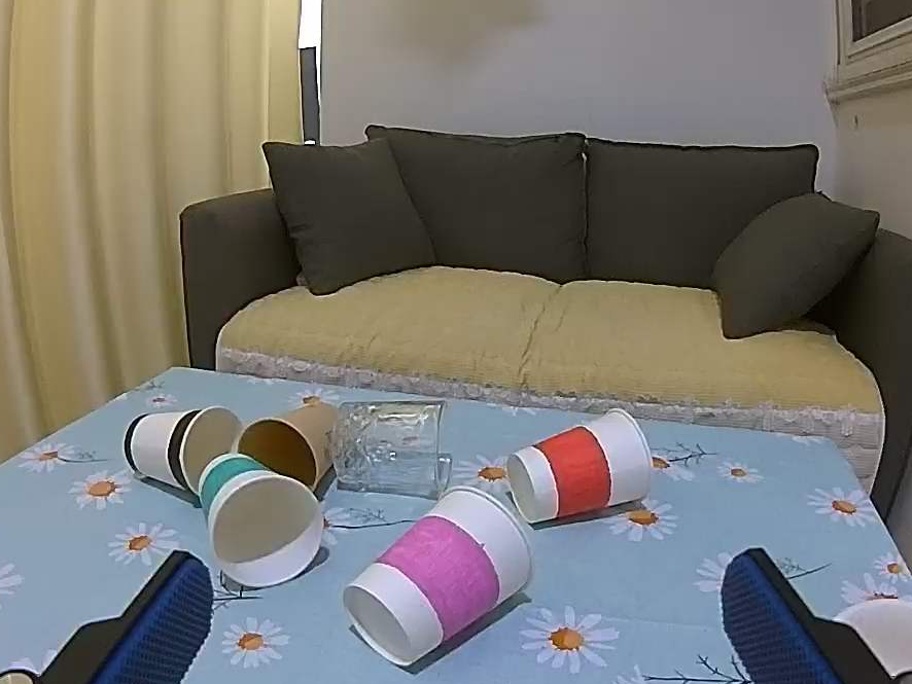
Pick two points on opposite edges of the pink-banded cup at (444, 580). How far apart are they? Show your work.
Actual size ≈ 6.4 cm
Opposite edges: (402, 536), (482, 620)
Apparent size = √((482 − 402)² + (620 − 536)²) = 116 px
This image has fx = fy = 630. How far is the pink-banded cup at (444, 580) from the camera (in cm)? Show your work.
Depth = focal length × actual size ÷ apparent size = 630 × 6.4 ÷ 116 = 34.8 cm
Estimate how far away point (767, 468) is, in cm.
52.8
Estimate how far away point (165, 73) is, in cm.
118.0
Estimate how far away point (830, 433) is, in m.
0.834
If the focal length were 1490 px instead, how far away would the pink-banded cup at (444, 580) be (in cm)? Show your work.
Depth = focal length × actual size ÷ apparent size = 1490 × 6.4 ÷ 116 = 82.2 cm
